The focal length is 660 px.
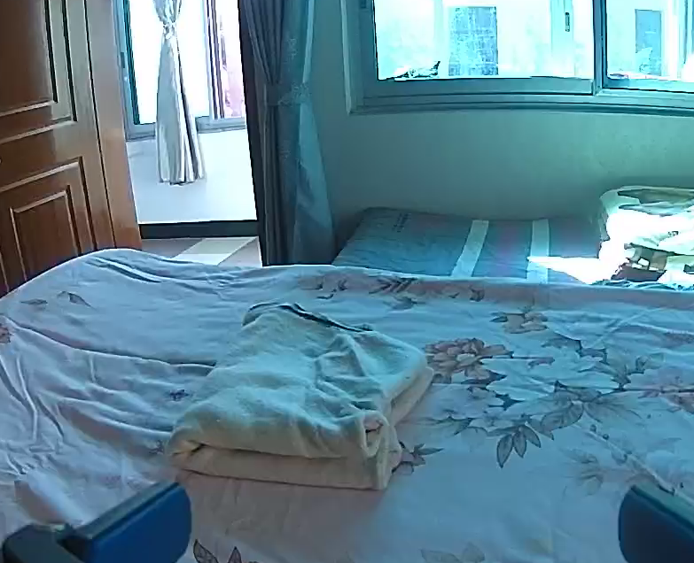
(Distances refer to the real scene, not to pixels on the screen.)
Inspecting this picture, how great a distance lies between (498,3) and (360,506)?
219.9 centimetres

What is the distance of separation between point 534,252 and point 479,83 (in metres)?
0.735

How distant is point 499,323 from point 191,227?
10.456 ft

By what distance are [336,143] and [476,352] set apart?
5.851ft

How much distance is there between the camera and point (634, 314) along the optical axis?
31.45 inches

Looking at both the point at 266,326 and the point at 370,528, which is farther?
the point at 266,326

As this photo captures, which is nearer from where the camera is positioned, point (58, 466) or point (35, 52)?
point (58, 466)

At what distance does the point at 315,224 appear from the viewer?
242.0 cm

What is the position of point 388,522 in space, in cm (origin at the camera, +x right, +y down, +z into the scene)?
(3.1, 19.0, 49.6)

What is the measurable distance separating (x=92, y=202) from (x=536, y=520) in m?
2.627

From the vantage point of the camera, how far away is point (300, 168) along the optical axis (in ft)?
7.729

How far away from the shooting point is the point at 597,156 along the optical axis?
217.5 centimetres

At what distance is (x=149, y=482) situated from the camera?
560 millimetres

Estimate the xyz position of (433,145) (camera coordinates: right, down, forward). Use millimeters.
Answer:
(305, -490, 2327)

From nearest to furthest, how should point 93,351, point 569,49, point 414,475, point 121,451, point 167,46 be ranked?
point 414,475 < point 121,451 < point 93,351 < point 569,49 < point 167,46

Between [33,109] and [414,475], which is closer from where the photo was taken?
[414,475]

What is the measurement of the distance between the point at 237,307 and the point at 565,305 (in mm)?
452

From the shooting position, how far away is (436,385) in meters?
0.690

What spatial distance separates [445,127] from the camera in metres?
2.296

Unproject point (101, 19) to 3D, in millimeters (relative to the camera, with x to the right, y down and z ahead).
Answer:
(-1110, -1176, 2653)

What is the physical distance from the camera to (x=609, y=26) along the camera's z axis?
2.130 meters

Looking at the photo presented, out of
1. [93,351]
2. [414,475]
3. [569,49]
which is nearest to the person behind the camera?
[414,475]

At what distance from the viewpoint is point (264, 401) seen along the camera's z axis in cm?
58.2
